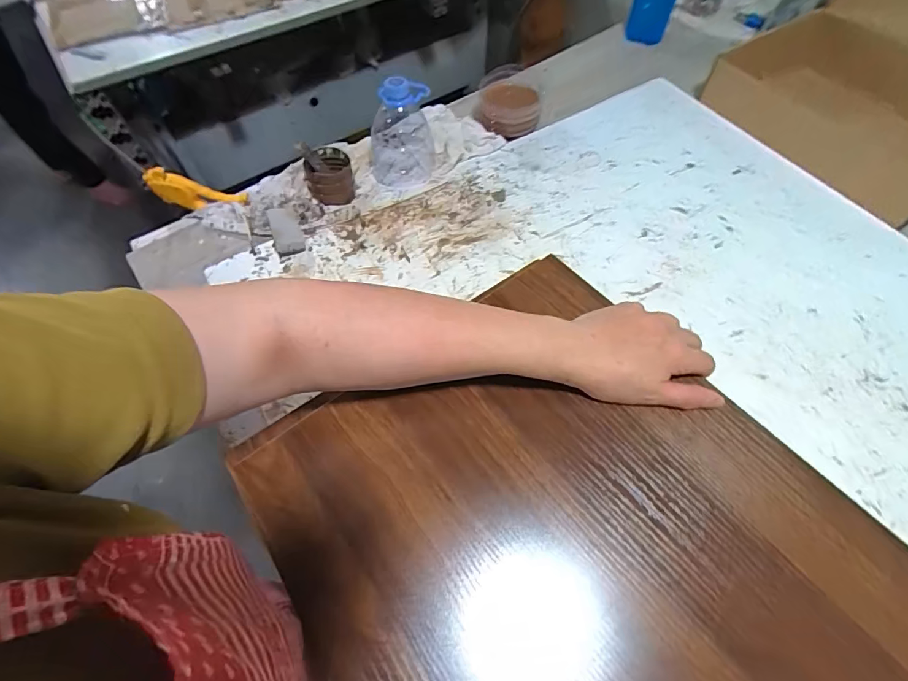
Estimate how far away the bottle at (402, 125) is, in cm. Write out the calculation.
Edge pixels: (399, 76), (404, 187)
Actual size ≈ 15.9 cm
Size in the image = sqrt((404 - 399)^2 + (187 - 76)^2) = 111 px
Focal length ≈ 440 px
Distance = focal length * actual size / size in the image = 440 * 15.9 / 111 = 63.0 cm
